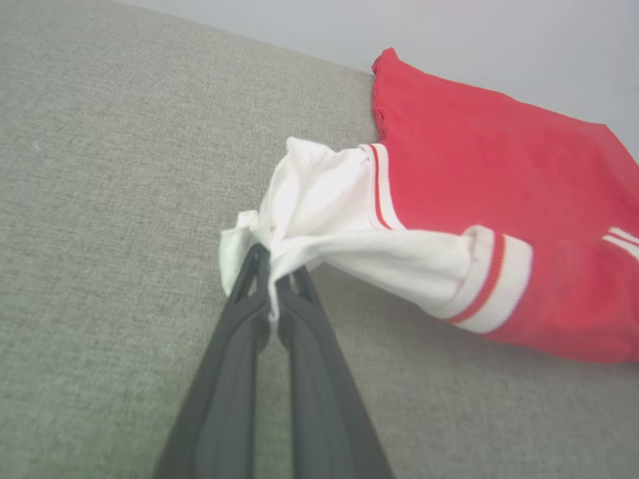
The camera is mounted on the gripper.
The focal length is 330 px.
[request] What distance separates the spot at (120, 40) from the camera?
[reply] Somewhere near 22.8 centimetres.
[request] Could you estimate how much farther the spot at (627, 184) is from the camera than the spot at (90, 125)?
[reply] by 13.4 centimetres
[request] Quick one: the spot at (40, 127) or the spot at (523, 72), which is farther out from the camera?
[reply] The more distant is the spot at (523, 72).
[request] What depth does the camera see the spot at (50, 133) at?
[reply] The camera is 15.1 centimetres from the spot at (50, 133).
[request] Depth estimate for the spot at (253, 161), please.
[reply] The spot at (253, 161) sits about 18.5 centimetres away.
